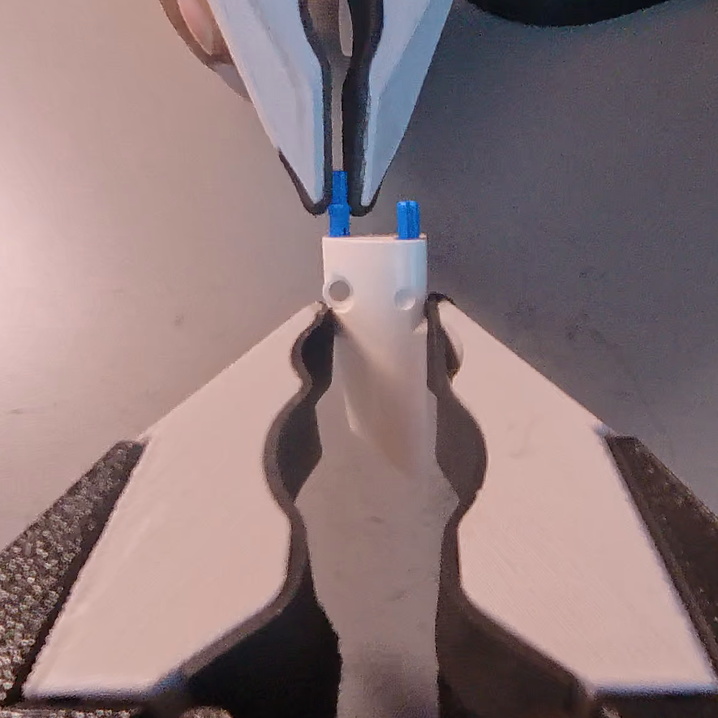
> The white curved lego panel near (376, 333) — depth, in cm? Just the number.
14.5
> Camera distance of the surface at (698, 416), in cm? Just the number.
18.1
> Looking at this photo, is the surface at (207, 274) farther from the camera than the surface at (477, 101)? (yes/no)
No.
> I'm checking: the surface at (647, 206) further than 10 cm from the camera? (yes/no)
Yes.
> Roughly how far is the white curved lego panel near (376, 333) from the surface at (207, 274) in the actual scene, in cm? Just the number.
7.9
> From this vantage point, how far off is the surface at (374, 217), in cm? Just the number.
21.2
